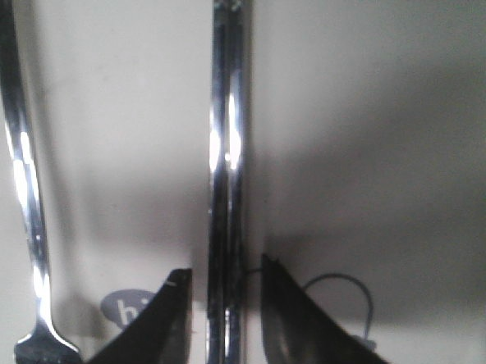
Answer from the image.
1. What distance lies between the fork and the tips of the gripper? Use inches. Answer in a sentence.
I'd put it at 2.5 in.
